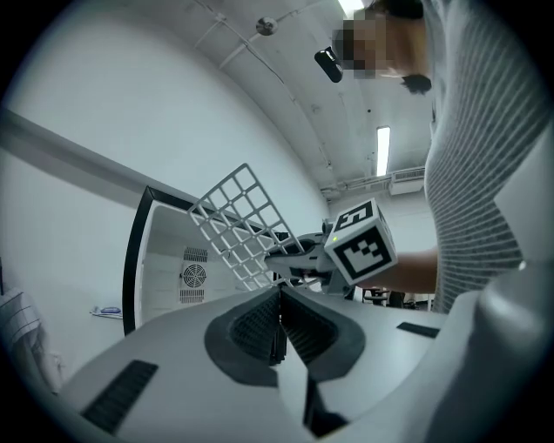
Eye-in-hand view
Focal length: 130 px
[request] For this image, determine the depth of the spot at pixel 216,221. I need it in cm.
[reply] 29.9
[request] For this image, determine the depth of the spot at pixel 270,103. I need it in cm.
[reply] 149.8
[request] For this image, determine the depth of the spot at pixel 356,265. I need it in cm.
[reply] 13.2
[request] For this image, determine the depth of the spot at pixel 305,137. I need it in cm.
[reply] 204.2
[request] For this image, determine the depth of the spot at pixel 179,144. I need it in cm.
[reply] 68.2
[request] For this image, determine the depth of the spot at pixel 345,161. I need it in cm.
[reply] 265.2
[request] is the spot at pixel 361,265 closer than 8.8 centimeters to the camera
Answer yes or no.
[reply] No
